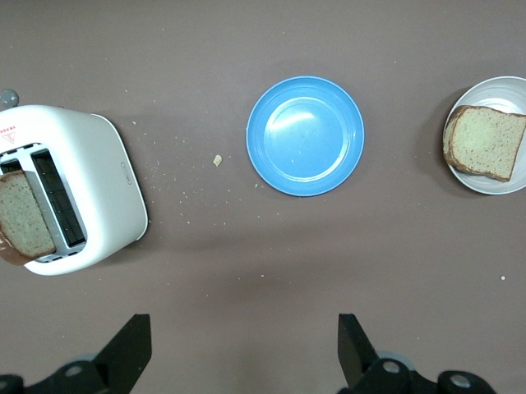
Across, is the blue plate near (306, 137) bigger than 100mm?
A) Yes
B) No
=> A)
